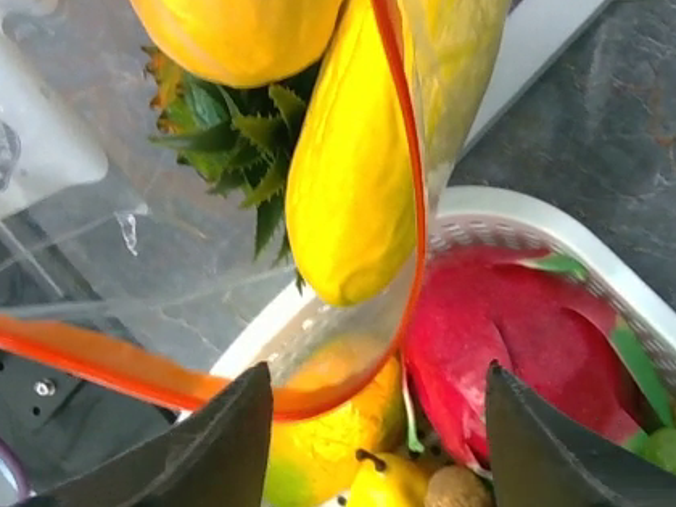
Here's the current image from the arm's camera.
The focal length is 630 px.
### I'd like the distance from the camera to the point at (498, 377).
13 centimetres

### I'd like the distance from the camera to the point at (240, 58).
16 centimetres

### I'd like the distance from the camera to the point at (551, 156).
32 centimetres

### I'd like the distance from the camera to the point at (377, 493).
27 centimetres

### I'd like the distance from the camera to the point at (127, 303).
41 centimetres

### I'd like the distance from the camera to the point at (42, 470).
43 centimetres

